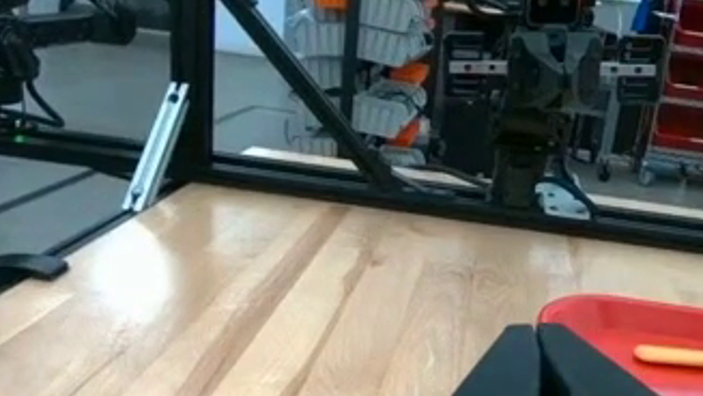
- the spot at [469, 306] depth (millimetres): 537
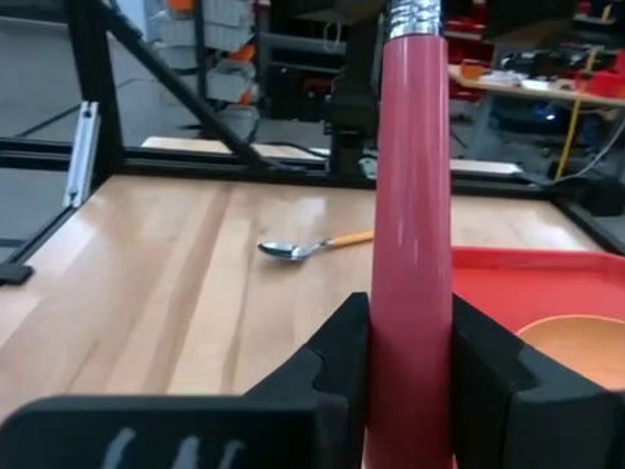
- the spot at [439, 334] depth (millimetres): 81
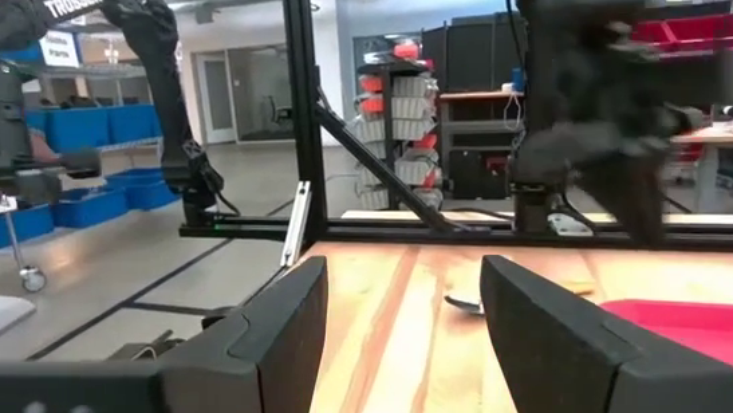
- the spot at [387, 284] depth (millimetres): 569
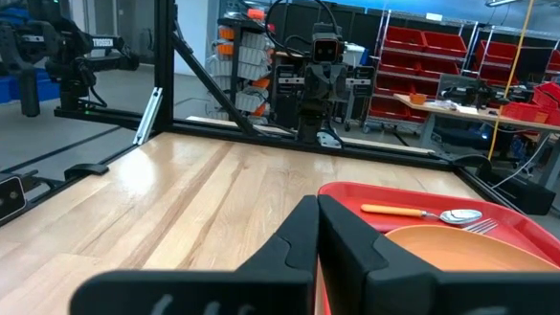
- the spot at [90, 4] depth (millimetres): 4376
